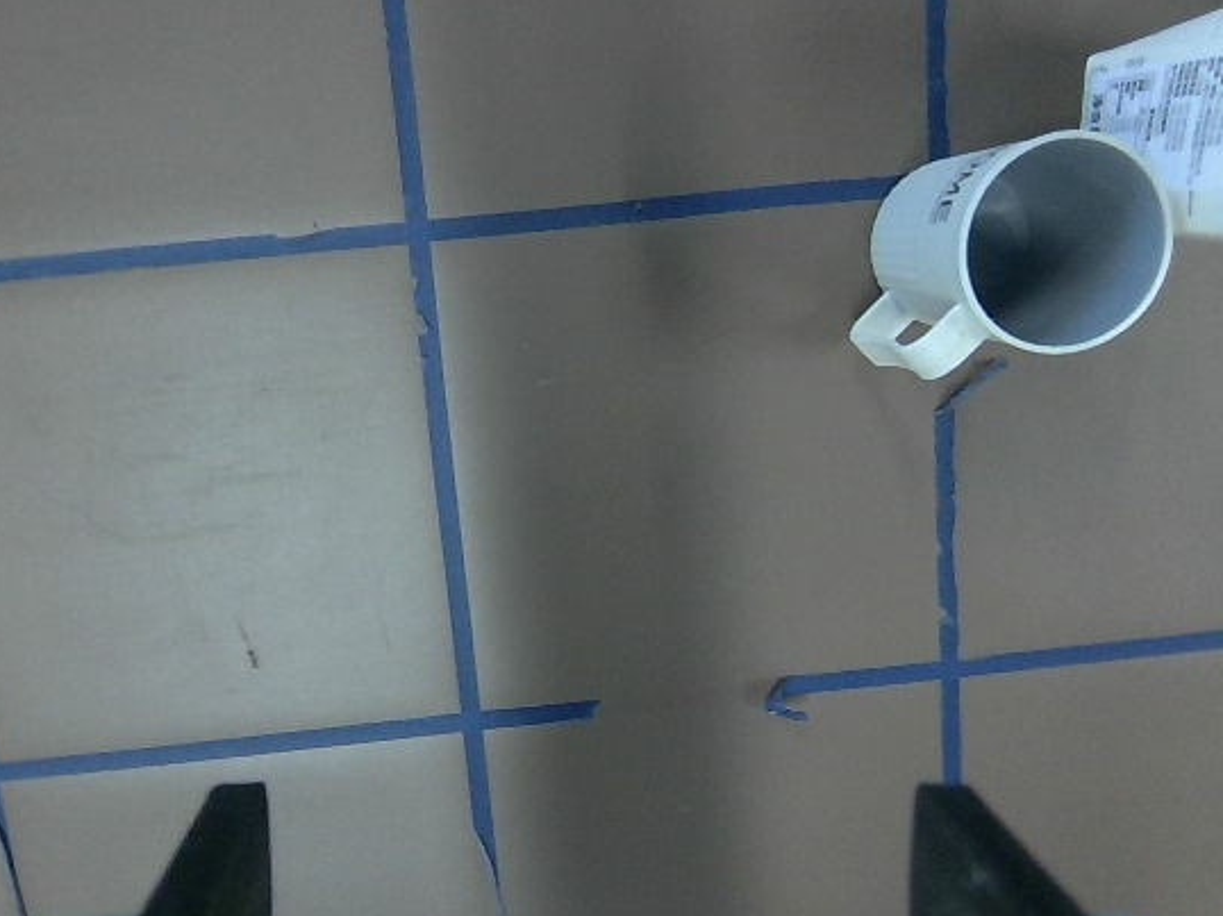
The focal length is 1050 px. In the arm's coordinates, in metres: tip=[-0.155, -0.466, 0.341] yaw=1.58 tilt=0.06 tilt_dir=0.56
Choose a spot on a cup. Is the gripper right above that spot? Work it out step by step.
Cup: at (1033, 246)
Spot straight below the gripper: (504, 436)
Offset right in the picture ≈ 0.242 m
Offset up in the picture ≈ 0.087 m
Picture right, in the arm's axes = (cos(yaw), sin(yaw)) = (cos(1.58), sin(1.58)) = (-0.009, 1.000)
Picture up, in the arm's axes = (-sin(yaw), cos(yaw)) = (-1.000, -0.009)
Move = offset right * picture right + offset up * picture up = 0.242 * (-0.009, 1.000) + 0.087 * (-1.000, -0.009) = (-0.089, 0.241) m
New position = tip + move = (-0.155, -0.466) + (-0.089, 0.241) = (-0.244, -0.225) m
Distance to move = sqrt((-0.089)^2 + 0.241^2) = 0.257 m
Lined up (within 0.02 m)? 0.257 >= 0.02, so no
